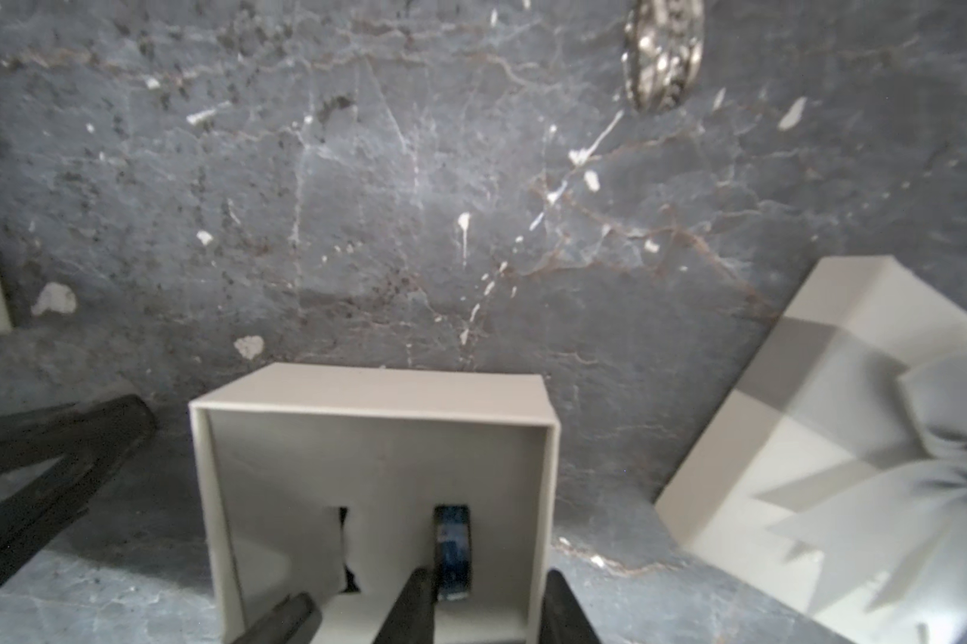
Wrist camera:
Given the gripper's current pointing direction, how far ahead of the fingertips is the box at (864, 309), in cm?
1.8 cm
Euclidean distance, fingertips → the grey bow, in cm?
10.2 cm
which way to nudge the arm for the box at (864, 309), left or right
right
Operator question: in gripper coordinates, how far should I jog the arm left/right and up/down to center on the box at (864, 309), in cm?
7.8 cm right, 5.9 cm up
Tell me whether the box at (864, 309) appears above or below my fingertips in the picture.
above
